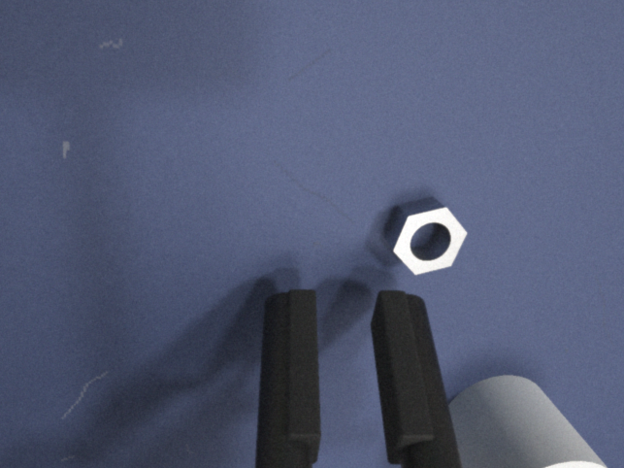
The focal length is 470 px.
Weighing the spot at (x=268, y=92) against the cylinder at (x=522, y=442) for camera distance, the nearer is the spot at (x=268, y=92).
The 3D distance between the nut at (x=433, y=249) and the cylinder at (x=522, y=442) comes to 3 in.
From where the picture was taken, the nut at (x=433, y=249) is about 6 in away.
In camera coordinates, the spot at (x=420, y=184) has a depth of 6 in.
